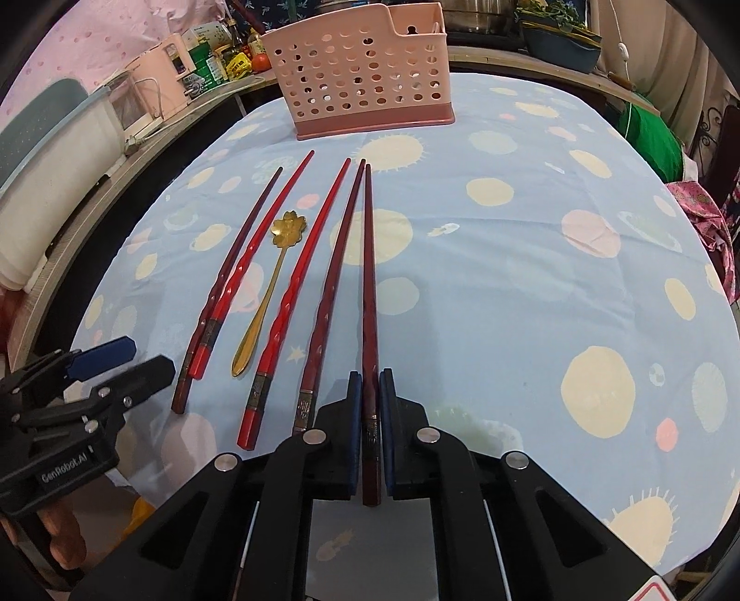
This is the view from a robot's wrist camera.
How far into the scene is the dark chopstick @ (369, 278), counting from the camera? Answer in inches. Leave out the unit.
6.2
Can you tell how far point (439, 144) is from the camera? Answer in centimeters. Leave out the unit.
22.5
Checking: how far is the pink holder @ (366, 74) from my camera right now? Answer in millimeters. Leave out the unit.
211
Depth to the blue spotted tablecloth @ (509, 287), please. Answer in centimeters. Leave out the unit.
13.9
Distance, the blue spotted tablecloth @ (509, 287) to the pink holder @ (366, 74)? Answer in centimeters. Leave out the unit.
24.4
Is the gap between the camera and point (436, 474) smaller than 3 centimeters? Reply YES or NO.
NO
